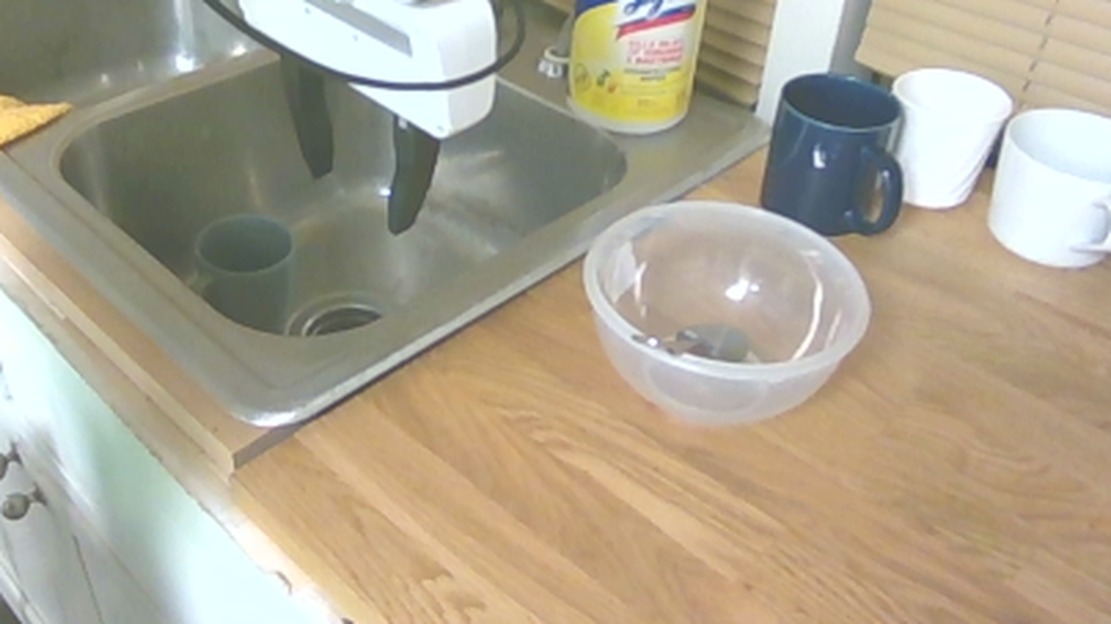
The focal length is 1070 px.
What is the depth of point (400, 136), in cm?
62.8
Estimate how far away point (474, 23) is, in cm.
56.2
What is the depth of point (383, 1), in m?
0.561
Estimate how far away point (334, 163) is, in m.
0.735
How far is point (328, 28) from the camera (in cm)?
62.7
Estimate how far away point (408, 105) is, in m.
0.598
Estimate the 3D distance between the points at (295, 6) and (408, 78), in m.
0.103
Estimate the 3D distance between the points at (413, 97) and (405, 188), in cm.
7.5
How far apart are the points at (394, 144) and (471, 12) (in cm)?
10.6
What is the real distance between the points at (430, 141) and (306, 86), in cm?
10.1
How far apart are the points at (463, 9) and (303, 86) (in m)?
0.163
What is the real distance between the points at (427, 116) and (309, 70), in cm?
12.5
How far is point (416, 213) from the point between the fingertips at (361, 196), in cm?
5.1
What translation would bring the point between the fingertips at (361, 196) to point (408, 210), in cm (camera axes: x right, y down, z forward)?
3.1, 1.1, -4.2
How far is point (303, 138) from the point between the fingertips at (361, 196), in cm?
5.5
